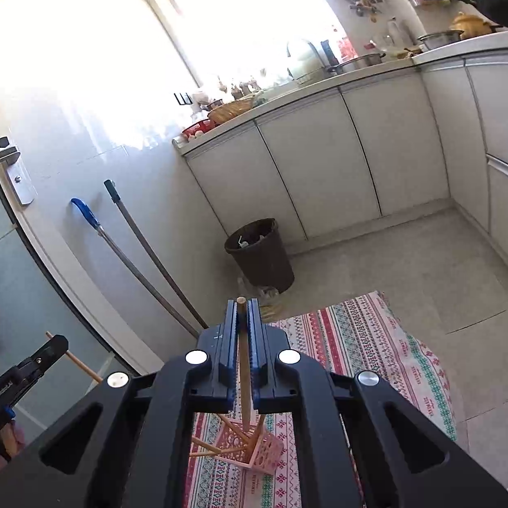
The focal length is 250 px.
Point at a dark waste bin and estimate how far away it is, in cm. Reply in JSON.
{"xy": [264, 263], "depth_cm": 107.9}
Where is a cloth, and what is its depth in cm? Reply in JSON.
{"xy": [355, 335], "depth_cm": 47.7}
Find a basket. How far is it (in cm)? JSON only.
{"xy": [227, 111], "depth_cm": 112.1}
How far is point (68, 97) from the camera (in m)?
0.622
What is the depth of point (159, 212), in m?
0.959
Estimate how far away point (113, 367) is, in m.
0.489
